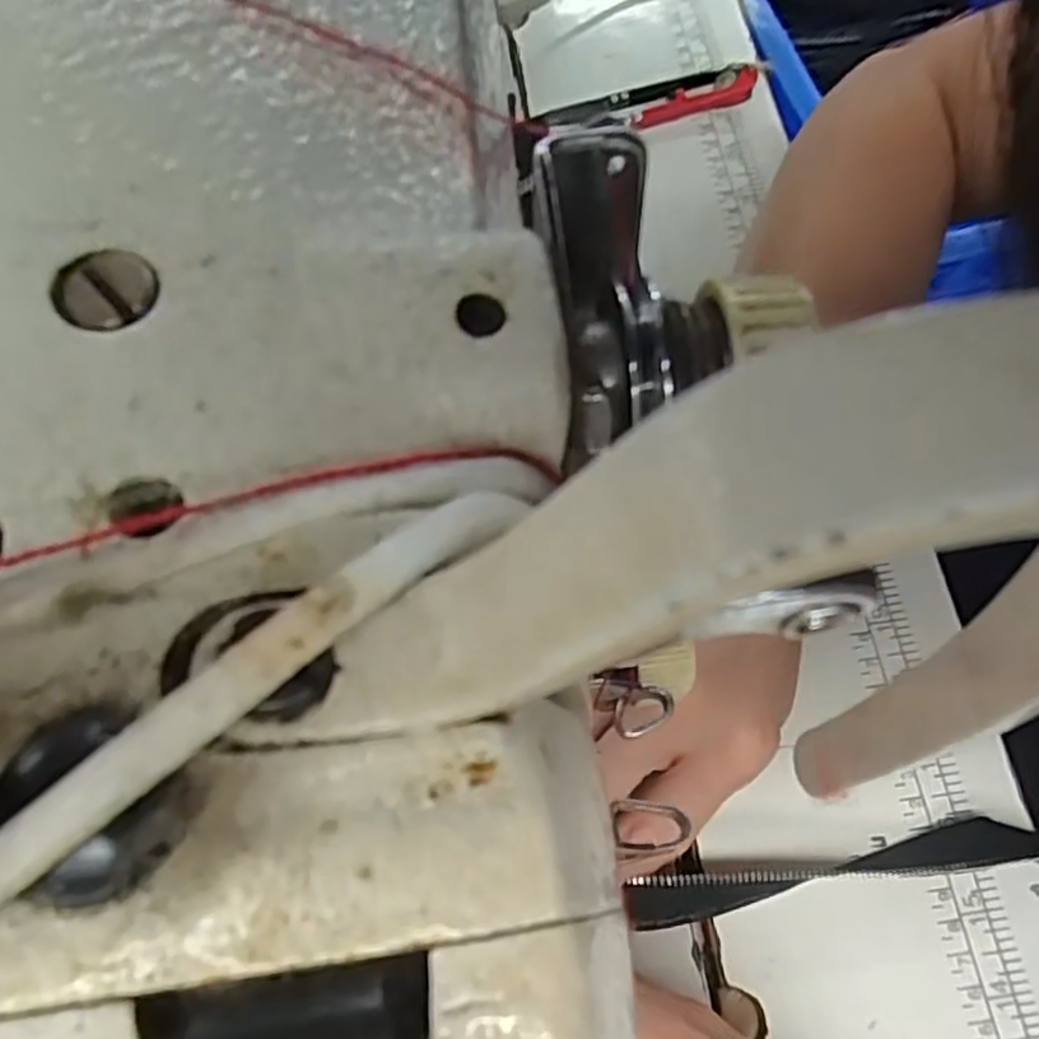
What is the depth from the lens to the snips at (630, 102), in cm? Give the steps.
Edges: (521, 126), (762, 68)
Physical span across the view ≈ 11.0 cm
Span in pixels = √((762 − 521)² + (126 − 68)²) = 248 px
Focal length ≈ 800 px
Distance from the camera = focal length × physical span / span in pixels = 800 × 11.0 / 248 = 35.5 cm
